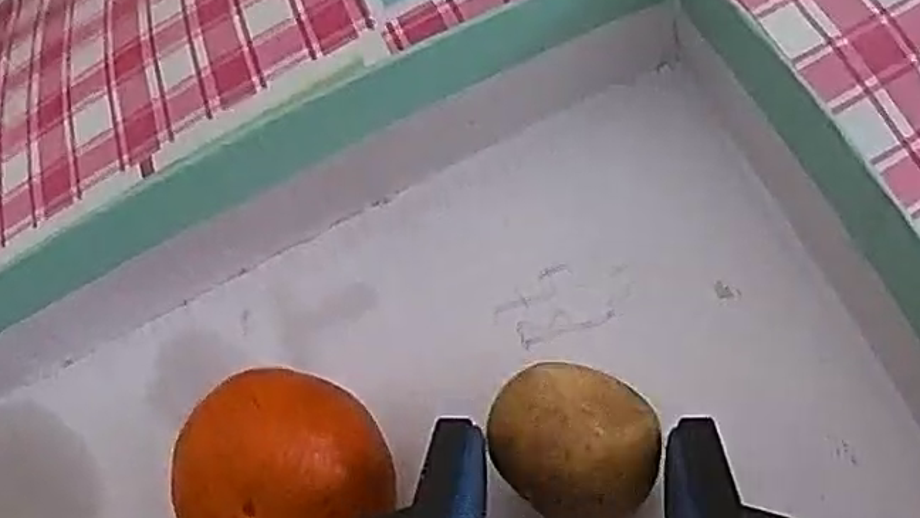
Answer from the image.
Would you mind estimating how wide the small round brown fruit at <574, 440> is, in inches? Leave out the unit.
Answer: 1.0
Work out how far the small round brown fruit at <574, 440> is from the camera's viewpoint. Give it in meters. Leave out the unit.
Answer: 0.115
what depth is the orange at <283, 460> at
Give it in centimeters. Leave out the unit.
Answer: 11.2
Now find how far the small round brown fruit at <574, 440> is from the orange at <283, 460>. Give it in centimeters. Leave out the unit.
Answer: 4.0
